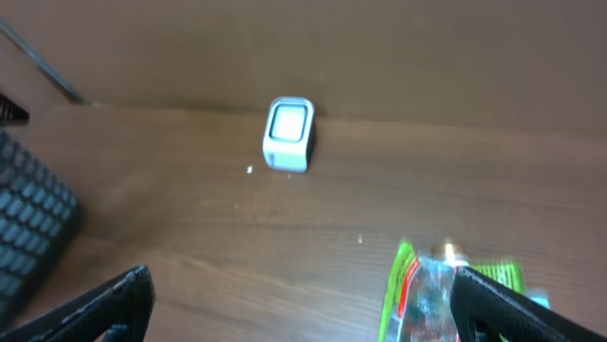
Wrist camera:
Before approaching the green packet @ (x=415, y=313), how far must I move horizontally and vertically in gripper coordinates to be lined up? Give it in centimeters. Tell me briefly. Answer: You'd move 14.7 centimeters to the right and 26.1 centimeters down.
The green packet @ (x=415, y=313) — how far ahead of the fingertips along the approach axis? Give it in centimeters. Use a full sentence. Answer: The fingertips would come level with the green packet @ (x=415, y=313) after a forward move of 21.2 centimeters.
